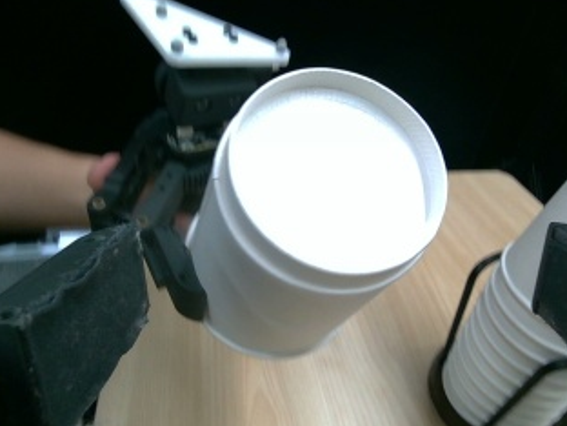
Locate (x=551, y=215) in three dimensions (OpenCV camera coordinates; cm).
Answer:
(16.2, 0.2, 22.8)

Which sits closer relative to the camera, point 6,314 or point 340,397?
point 6,314

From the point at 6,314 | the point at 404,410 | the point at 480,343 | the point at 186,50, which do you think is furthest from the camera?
the point at 404,410

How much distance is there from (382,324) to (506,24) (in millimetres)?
1175

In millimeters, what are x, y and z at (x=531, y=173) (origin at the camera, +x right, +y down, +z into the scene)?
(909, -143, 1389)

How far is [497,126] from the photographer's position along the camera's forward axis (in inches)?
53.87

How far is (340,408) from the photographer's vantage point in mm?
324

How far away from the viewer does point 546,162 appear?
4.385 feet

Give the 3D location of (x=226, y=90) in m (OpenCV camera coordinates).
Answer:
(-0.031, -0.066, 0.215)

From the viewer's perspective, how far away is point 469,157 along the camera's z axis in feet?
4.679

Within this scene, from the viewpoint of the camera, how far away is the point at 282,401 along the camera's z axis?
1.075 feet

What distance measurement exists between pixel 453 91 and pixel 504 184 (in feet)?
2.399

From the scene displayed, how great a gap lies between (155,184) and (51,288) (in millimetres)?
146

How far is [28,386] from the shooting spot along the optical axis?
0.188ft

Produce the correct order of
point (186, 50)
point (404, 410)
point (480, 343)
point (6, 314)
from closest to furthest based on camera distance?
point (6, 314), point (186, 50), point (480, 343), point (404, 410)

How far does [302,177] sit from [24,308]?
3.76 inches

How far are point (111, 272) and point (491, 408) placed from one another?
1.012 ft

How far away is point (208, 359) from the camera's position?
355 mm

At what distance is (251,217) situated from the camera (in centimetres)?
12.7

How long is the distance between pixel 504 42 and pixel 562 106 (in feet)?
0.995

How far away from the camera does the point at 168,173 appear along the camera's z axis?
20.8 centimetres

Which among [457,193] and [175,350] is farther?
[457,193]

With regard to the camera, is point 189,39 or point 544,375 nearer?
point 189,39
